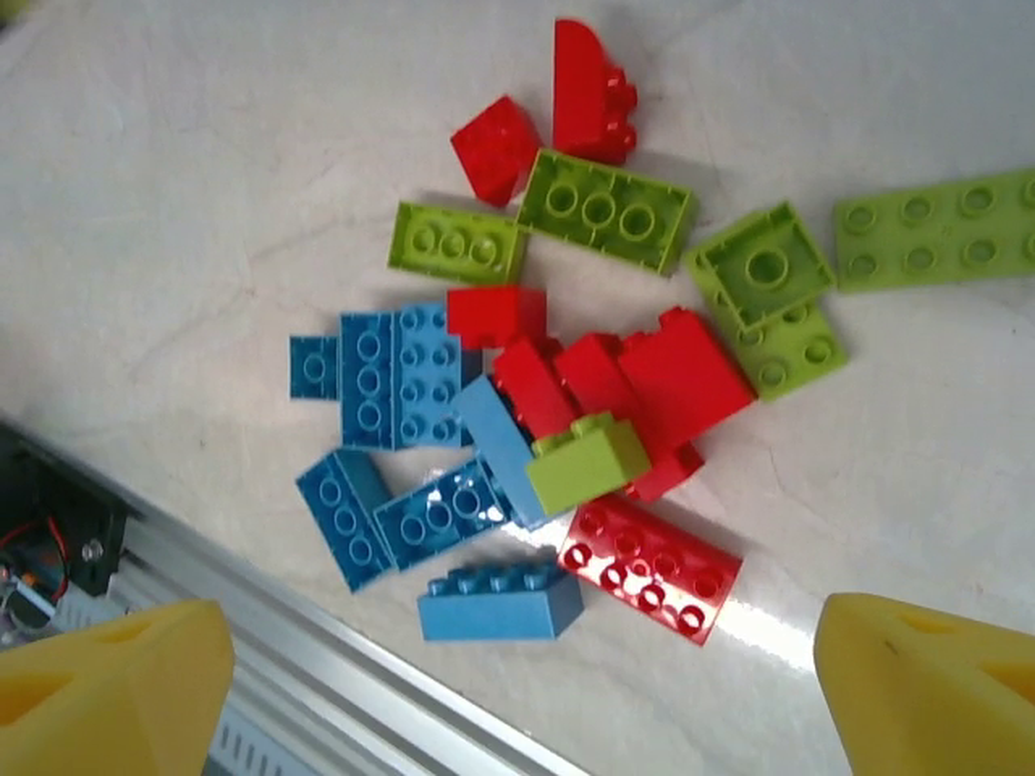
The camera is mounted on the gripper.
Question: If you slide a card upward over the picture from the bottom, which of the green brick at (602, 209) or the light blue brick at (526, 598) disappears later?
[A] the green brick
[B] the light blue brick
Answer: A

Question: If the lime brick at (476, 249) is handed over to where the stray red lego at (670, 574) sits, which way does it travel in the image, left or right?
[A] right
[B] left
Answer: A

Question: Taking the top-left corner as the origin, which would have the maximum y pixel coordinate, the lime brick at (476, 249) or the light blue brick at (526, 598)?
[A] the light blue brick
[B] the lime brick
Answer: A

